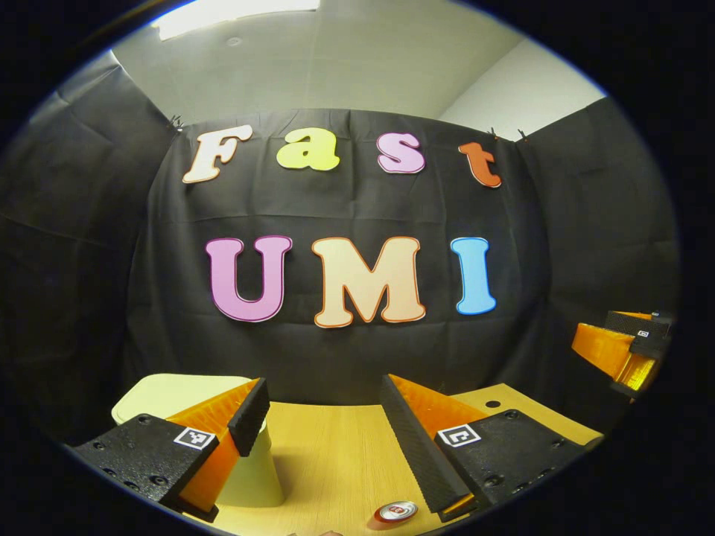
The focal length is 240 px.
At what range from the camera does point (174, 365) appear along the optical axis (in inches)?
23.66

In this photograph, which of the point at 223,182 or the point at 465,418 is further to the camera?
the point at 223,182

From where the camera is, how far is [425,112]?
1.755 metres

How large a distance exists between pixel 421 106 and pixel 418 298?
207.0 centimetres

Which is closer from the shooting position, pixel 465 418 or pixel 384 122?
pixel 465 418

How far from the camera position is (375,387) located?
2.255 ft

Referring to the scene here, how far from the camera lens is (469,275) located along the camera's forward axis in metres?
0.747

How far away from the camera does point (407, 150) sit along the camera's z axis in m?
0.834

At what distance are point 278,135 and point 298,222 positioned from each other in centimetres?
47.3

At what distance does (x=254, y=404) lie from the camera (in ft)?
0.322

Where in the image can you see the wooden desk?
[334,454]

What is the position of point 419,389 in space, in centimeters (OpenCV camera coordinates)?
(3.8, 7.8, 11.8)

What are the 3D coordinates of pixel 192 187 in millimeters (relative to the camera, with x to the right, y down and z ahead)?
(-613, -356, 697)

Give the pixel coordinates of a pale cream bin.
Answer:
[177, 393]

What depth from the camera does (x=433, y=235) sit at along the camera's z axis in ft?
2.518

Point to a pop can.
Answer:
[395, 511]

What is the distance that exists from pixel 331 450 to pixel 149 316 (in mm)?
798

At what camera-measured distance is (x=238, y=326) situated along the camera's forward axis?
2.124 ft

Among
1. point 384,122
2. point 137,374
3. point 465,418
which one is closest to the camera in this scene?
point 465,418

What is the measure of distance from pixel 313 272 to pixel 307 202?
0.265 metres
